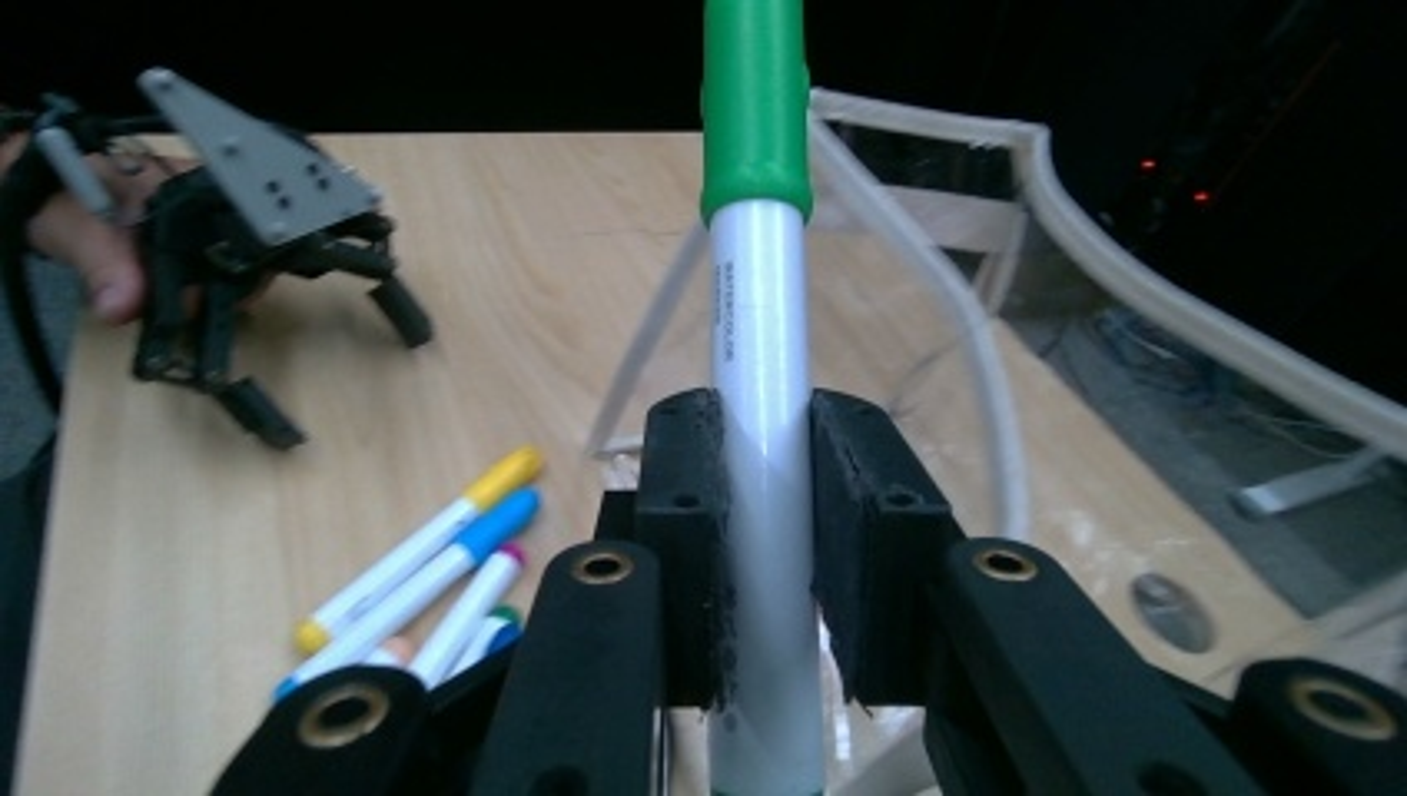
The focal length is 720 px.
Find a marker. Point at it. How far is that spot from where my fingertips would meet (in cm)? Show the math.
Where the fingertips would meet: at (759, 440), depth ≈ 11.2 cm
Marker: at (516, 472), depth ≈ 35.7 cm
Ahead = object depth - fingertip depth = 35.7 - 11.2 = 24.5 cm
Right of the fingertips ≈ -10.1 cm
Down from the fingertips ≈ 3.0 cm
Distance = √(ahead² + right² + down²) = √(24.5² + (-10.1)² + 3.0²) = 26.7 cm
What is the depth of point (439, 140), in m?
0.580
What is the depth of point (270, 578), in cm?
30.7
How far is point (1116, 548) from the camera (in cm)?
43.1
